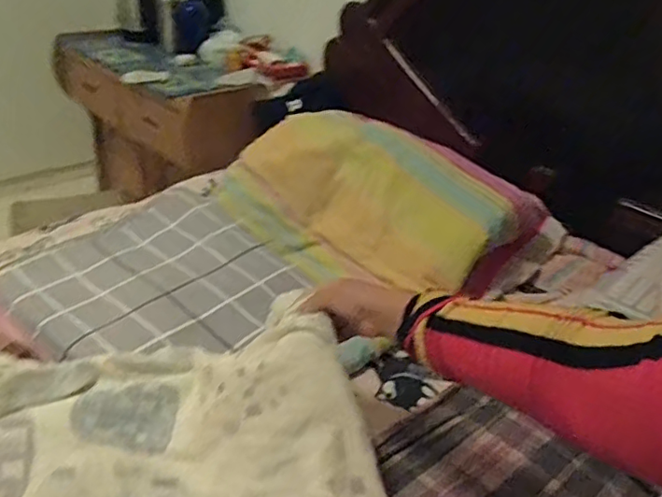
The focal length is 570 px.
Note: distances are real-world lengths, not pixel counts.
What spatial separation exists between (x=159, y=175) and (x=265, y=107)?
26.43 inches

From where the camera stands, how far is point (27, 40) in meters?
2.165

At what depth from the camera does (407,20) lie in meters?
1.425

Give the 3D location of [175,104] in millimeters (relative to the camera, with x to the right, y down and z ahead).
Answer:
(-396, -367, 1452)

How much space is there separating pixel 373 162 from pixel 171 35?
44.36 inches

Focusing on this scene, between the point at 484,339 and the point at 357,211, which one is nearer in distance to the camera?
the point at 484,339

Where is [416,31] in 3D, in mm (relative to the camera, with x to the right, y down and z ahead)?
(216, -544, 1426)

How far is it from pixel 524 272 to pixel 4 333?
90.6 centimetres

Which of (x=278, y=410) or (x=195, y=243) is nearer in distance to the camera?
(x=278, y=410)

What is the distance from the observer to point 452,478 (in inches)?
28.29

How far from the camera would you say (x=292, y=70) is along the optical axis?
5.190ft

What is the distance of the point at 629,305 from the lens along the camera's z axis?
0.741 meters

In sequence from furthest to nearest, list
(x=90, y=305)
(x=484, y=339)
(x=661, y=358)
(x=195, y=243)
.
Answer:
(x=195, y=243) > (x=90, y=305) > (x=484, y=339) > (x=661, y=358)

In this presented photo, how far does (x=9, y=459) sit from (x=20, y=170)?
7.026 feet

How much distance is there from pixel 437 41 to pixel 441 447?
1010 millimetres

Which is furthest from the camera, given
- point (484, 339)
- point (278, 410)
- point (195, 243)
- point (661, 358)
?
point (195, 243)

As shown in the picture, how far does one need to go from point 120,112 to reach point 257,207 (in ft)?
2.925

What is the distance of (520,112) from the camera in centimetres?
127.3

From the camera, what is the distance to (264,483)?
24.11 inches

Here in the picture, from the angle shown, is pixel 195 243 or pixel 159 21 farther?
pixel 159 21

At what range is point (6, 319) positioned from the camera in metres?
0.809

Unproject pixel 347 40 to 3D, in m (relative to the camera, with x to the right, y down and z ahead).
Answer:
(0.048, -0.585, 1.604)

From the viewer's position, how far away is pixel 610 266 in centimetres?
113.3
